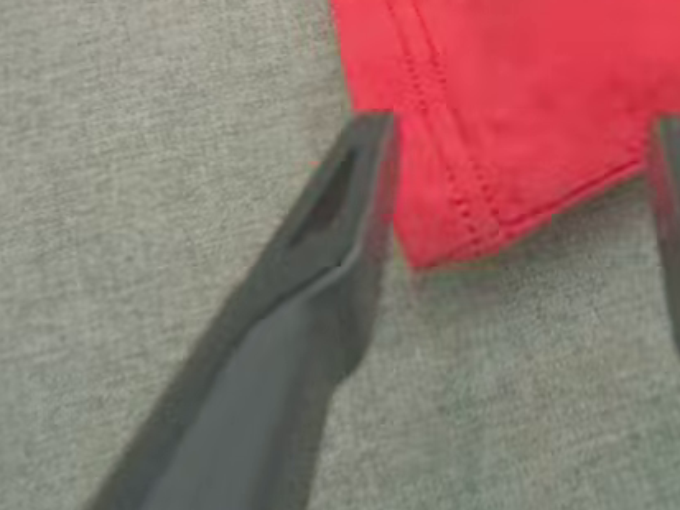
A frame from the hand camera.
(1) Estimate how far the spot at (x=379, y=482) lies from the spot at (x=547, y=400) in the physical scene. (in millimeters)
Solution: Just about 34 mm.
(2) Tell me: the spot at (x=547, y=400) or the spot at (x=326, y=61), which is nearer the camera?
Solution: It's the spot at (x=547, y=400).
(3) What is the depth value of the spot at (x=514, y=64)? (in millimeters)
Solution: That's 158 mm.
(4) What's the z-distance of the spot at (x=66, y=273) from the camera? (in millimeters)
Solution: It's about 173 mm away.
(5) Need depth of the spot at (x=125, y=300) from the camera. (in millimeters)
Solution: 169 mm, roughly.
(6) Report the depth value at the spot at (x=379, y=482). (in millimeters)
Solution: The camera is 153 mm from the spot at (x=379, y=482).
(7) Could you work out the distance between the spot at (x=514, y=64) and the spot at (x=326, y=61)? (in millimeters)
Solution: Roughly 49 mm.
